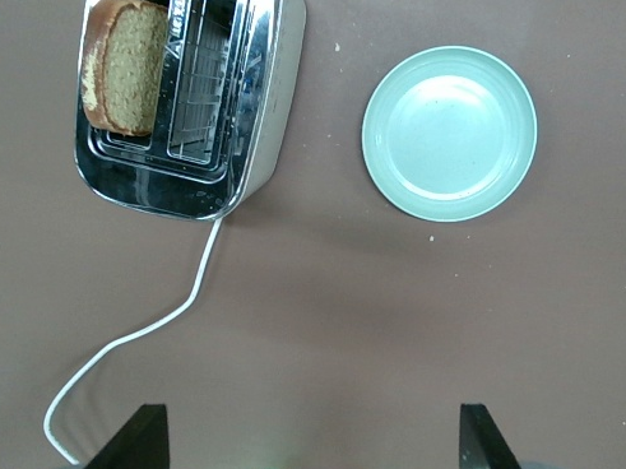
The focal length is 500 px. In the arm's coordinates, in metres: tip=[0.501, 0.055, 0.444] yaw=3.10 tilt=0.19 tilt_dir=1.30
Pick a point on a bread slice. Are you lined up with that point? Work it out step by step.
Bread slice: pixel (126, 31)
Spot straight below the gripper: (353, 179)
Error right in the image ≈ -0.162 m
Error up in the image ≈ 0.151 m
Image right, in the arm's axes = (cos(yaw), sin(yaw)) = (cos(3.10), sin(3.10)) = (-0.999, 0.042)
Image up, in the arm's axes = (-sin(yaw), cos(yaw)) = (-0.042, -0.999)
Move = error right × image right + error up × image up = -0.162 × (-0.999, 0.042) + 0.151 × (-0.042, -0.999) = (0.155, -0.158) m
Target = tip + move = (0.501, 0.055) + (0.155, -0.158) = (0.656, -0.103) m
Length of the move = √(0.155² + (-0.158)²) = 0.221 m
Lined up (within 0.02 m)? 0.221 ≥ 0.02, so no
